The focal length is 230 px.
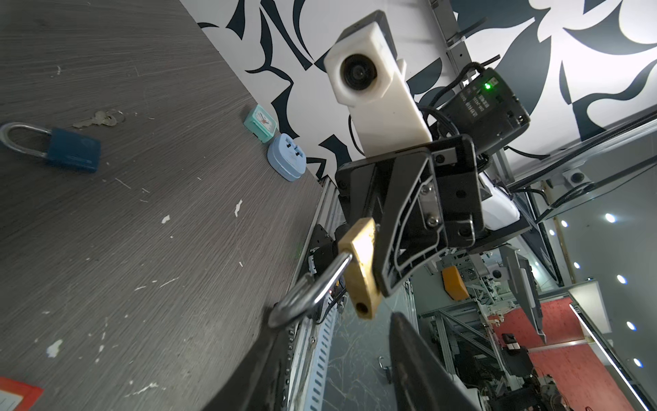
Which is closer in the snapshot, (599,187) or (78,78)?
(78,78)

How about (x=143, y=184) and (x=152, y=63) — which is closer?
(x=143, y=184)

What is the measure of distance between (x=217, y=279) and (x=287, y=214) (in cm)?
20.2

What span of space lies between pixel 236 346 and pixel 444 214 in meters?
0.295

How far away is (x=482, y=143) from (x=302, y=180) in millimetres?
461

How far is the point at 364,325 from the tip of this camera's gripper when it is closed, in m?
0.514

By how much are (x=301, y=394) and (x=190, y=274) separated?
0.227 m

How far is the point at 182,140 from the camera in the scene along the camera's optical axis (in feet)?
1.159

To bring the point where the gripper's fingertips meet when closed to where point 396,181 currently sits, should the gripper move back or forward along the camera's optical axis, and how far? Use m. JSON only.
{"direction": "forward", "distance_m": 0.041}

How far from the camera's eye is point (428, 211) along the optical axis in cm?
14.8

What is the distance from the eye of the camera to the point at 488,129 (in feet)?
0.628

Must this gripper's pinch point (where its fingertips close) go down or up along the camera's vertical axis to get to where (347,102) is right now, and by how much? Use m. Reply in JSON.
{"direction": "up", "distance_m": 0.104}

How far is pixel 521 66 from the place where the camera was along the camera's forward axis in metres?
0.522

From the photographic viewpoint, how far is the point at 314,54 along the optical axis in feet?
1.865

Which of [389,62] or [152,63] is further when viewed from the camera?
[152,63]

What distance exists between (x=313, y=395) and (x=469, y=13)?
28.94 inches

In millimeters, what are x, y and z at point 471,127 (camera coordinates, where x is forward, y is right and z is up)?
(196, 114, 55)

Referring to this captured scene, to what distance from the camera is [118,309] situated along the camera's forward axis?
21.9 centimetres

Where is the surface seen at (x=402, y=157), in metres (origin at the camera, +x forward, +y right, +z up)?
(0.147, 0.042, 0.024)

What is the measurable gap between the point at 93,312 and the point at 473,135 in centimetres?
36.5

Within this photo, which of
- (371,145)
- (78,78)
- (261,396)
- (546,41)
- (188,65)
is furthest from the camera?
(546,41)

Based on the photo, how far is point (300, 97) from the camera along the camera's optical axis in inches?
24.54

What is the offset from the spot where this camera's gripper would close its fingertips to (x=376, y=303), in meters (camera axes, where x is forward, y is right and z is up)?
(0.006, 0.018, 0.007)

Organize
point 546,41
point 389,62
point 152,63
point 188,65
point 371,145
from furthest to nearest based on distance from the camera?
point 546,41 > point 188,65 > point 152,63 > point 371,145 > point 389,62

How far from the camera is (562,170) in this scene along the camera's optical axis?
1.945 feet

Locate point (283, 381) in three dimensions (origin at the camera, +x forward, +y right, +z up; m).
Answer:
(0.091, -0.021, -0.069)

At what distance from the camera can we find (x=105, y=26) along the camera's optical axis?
327 millimetres
